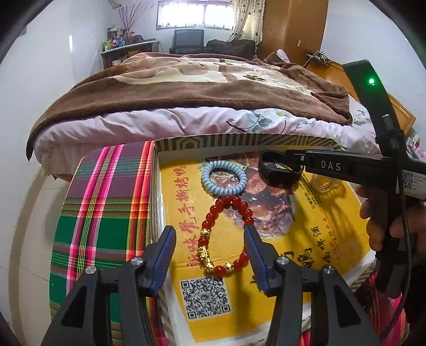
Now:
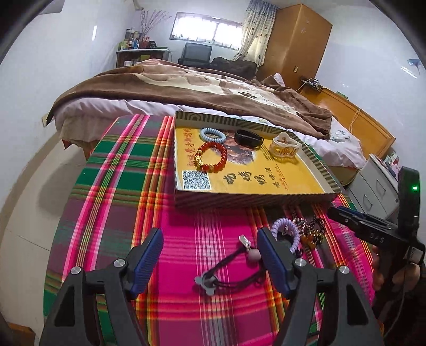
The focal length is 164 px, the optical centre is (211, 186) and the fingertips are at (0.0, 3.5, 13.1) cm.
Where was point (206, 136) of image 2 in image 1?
[213, 182]
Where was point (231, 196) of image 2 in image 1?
out of view
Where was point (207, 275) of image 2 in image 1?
out of view
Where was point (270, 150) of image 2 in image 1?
[313, 183]
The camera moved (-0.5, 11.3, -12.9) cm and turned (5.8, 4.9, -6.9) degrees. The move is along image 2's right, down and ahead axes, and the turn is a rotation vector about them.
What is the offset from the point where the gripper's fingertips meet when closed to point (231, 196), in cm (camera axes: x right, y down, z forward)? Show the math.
Match in image 1: out of view, so can't triangulate
Estimated depth ~ 18.8 cm
Right of the camera = (x - centre x) * depth / focal length = (231 - 211) * 18.8 / 164 = 2.3 cm
Down from the camera = (y - centre y) * depth / focal length = (196 - 186) * 18.8 / 164 = 1.1 cm
From the fingertips = (right, down, depth) - fingertips = (2.3, 1.1, 18.8) - (0.0, 3.5, 13.1) = (2.3, -2.4, 5.7) cm
Is that point where the fingertips would close? no
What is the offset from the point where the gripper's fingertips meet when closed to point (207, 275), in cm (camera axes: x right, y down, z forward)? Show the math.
Match in image 1: out of view, so can't triangulate
Estimated depth ~ 13.9 cm
Right of the camera ~ -0.4 cm
Down from the camera ~ 8.4 cm
From the fingertips = (right, down, depth) - fingertips = (-0.4, 8.4, 13.9) - (0.0, 3.5, 13.1) = (-0.4, 4.9, 0.8) cm
Is that point where the fingertips would close? no
